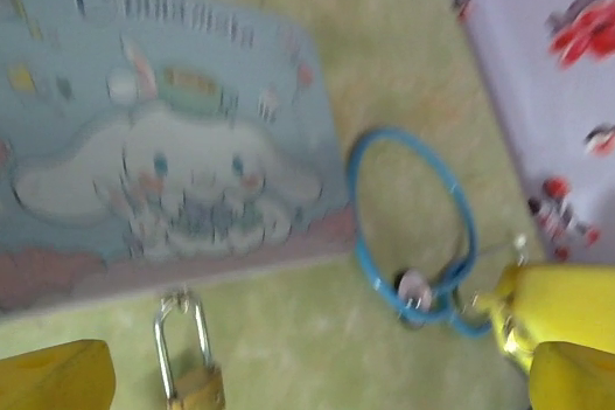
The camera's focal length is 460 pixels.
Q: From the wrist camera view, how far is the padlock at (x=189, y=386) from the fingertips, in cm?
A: 14.1 centimeters
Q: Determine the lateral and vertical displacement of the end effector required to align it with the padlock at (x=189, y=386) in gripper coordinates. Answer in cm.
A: left by 6.0 centimeters; down by 10.7 centimeters
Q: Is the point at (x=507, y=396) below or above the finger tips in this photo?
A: below
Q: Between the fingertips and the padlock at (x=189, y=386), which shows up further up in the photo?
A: the fingertips
